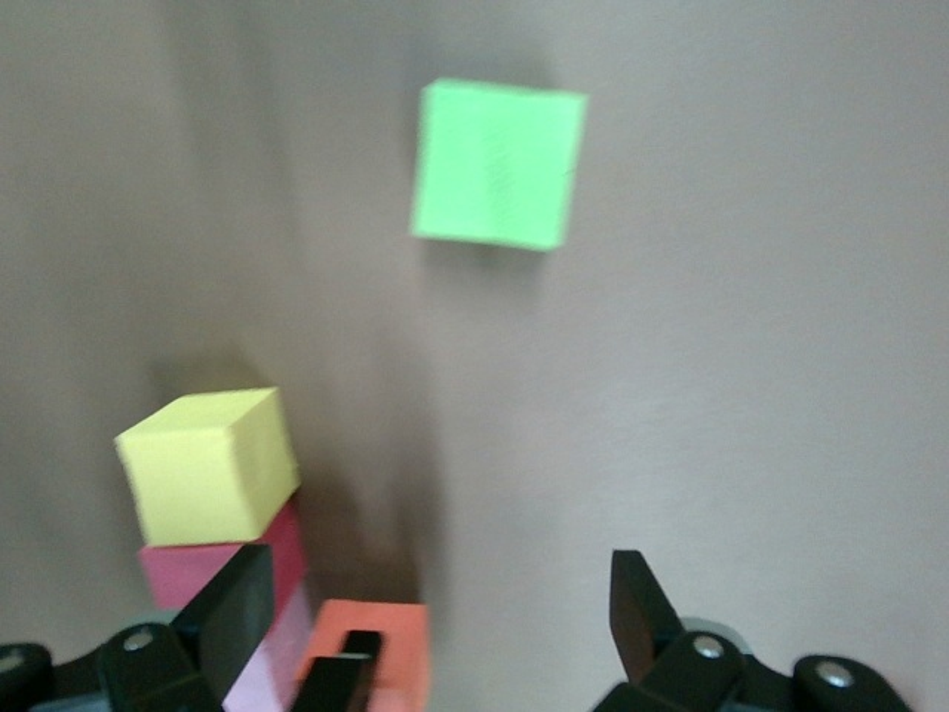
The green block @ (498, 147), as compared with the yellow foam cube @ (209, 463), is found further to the right in the image.
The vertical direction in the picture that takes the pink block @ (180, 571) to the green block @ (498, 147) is up.
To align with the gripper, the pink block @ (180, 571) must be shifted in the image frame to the right.
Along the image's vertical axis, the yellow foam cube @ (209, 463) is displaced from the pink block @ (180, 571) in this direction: up.
